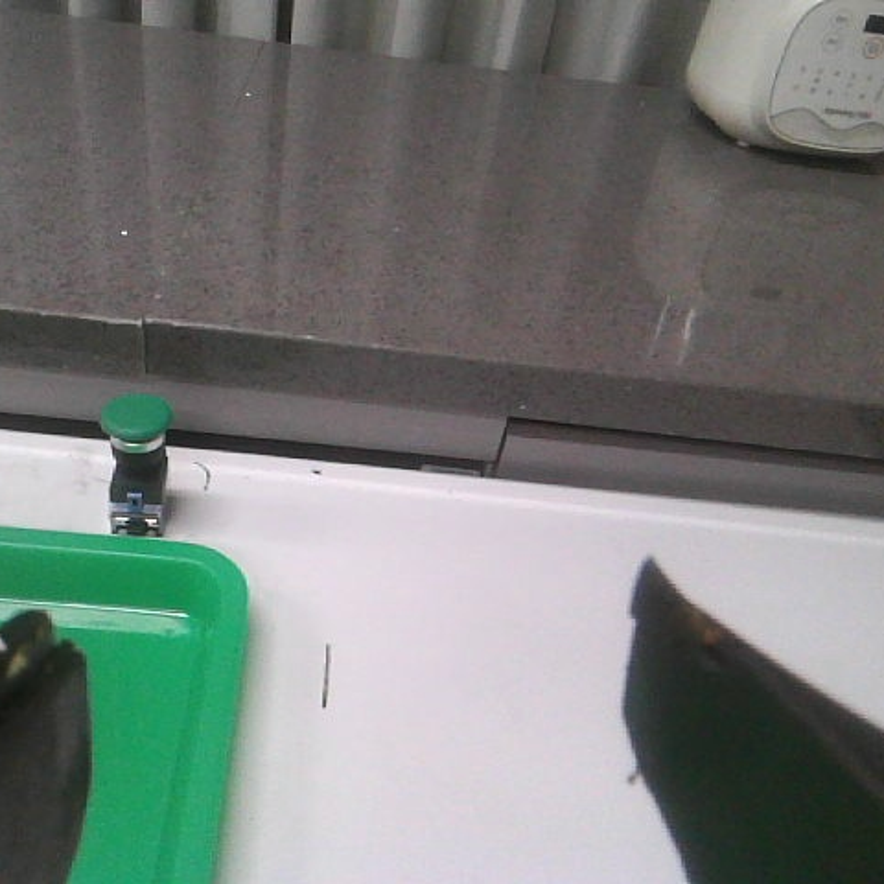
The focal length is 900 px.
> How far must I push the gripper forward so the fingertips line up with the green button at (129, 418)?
About 35.1 cm.
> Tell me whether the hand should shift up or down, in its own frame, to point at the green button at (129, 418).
Down.
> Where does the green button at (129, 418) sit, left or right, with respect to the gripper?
Left.
